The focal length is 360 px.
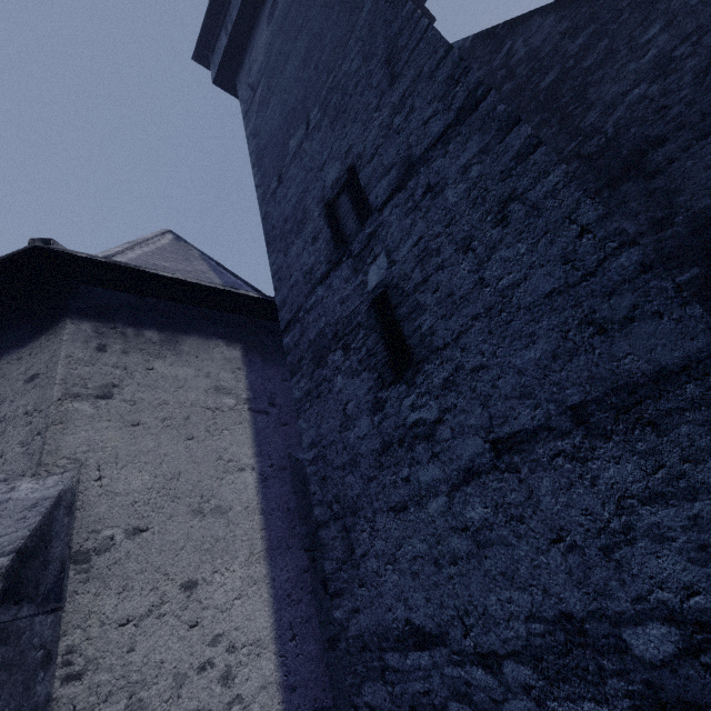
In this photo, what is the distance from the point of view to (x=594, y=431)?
5.99 ft

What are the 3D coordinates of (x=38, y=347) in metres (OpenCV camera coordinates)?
(-3.50, -0.09, 3.92)

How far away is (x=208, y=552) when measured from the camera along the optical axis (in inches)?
143

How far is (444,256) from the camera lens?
2738mm

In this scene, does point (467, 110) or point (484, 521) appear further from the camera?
point (467, 110)

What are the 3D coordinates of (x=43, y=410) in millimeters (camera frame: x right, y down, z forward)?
(-3068, 541, 3500)

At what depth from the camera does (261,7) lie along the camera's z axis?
7281 millimetres

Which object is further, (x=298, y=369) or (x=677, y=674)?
(x=298, y=369)

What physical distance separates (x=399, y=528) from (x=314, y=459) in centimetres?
130

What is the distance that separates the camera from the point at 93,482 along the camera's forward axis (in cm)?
338

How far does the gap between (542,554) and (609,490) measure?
1.71 feet

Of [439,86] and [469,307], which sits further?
[439,86]

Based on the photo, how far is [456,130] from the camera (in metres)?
2.81

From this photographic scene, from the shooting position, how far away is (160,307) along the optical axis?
4.78 metres

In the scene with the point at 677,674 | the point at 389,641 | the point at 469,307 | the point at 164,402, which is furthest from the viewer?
the point at 164,402

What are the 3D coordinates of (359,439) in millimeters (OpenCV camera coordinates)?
(36, 768, 3254)

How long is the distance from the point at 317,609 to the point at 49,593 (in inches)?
97.6

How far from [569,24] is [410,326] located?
5.10 metres

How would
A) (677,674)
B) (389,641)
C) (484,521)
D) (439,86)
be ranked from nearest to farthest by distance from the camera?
(677,674) → (484,521) → (389,641) → (439,86)

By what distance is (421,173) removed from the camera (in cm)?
305

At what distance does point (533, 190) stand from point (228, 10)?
9585 millimetres

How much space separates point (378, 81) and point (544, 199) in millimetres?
2620

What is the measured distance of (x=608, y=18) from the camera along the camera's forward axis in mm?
4336
